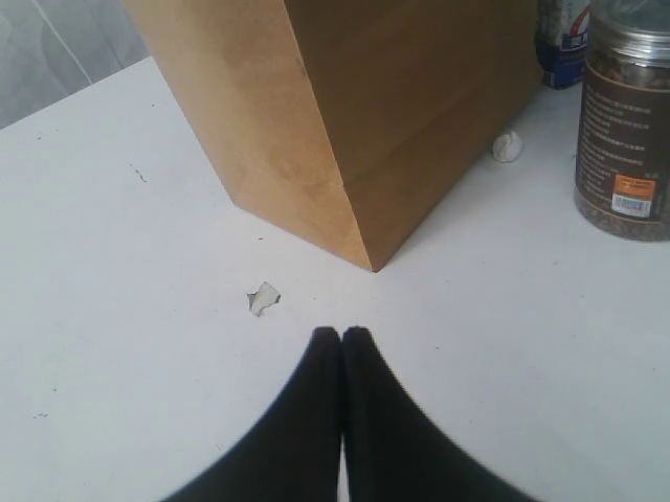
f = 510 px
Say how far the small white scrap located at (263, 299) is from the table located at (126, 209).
Roughly 7.2 inches.
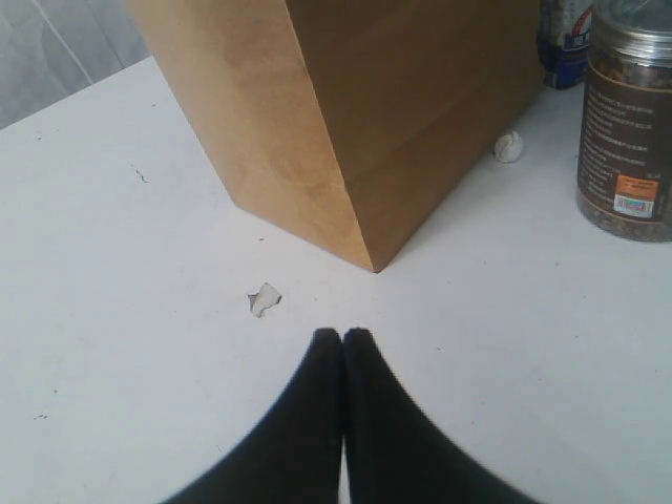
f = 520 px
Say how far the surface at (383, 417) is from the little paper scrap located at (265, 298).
Roughly 9.9 inches.
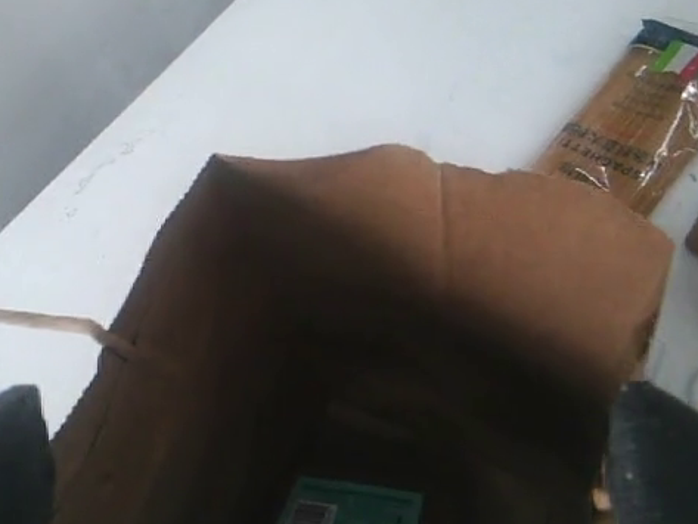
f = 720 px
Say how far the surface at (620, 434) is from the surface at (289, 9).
Roughly 25.4 inches.
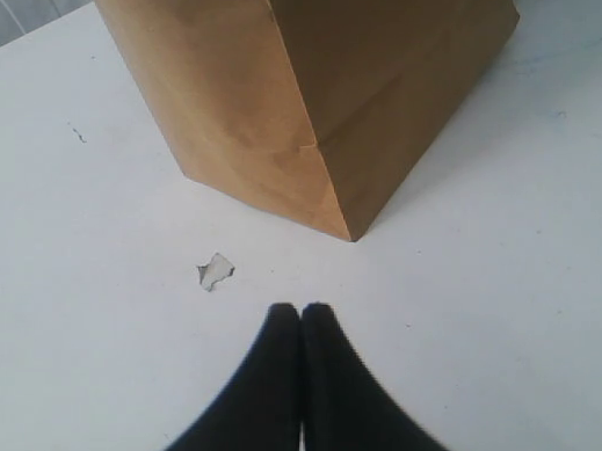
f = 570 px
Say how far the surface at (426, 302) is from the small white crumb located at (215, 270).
Roughly 4.7 inches.
